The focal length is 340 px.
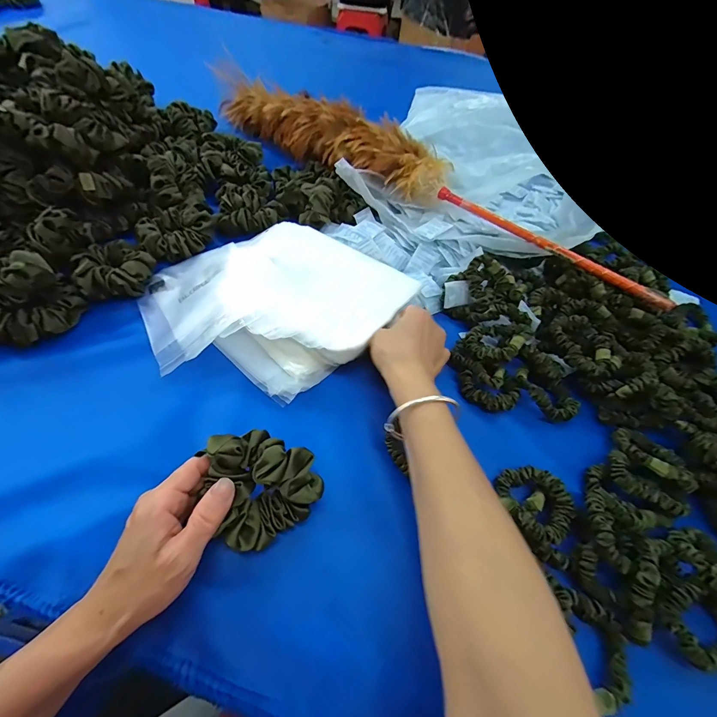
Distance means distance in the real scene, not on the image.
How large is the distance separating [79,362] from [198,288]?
14.5 cm

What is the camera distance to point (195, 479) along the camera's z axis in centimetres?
25.6

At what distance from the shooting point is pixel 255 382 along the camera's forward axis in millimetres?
354

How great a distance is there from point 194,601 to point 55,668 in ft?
0.252

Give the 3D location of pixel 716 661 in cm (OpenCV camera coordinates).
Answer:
(26.1, 22.1, 24.8)

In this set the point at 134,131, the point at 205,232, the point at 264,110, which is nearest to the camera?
the point at 205,232

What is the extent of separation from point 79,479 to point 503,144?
807 millimetres

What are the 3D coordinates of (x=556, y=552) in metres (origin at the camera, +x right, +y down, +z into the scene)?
(0.166, 0.162, 0.284)

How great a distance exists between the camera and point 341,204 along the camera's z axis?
0.501 metres

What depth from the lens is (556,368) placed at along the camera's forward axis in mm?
373

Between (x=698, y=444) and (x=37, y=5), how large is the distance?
195.8 cm

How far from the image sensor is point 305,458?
275 mm

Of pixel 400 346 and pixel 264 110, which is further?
pixel 264 110

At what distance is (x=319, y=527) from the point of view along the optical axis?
290mm

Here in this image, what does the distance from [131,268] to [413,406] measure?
0.380m

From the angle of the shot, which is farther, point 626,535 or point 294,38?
point 294,38

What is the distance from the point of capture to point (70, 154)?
1.361ft

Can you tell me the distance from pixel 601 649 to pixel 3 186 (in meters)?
0.780

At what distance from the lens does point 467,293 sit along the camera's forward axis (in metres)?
0.432

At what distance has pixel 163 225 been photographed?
18.16 inches

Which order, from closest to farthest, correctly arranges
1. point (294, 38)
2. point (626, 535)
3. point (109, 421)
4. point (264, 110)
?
point (626, 535), point (109, 421), point (264, 110), point (294, 38)

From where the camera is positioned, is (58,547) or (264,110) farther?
(264,110)

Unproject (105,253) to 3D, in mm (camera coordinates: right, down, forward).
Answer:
(-316, -132, 426)
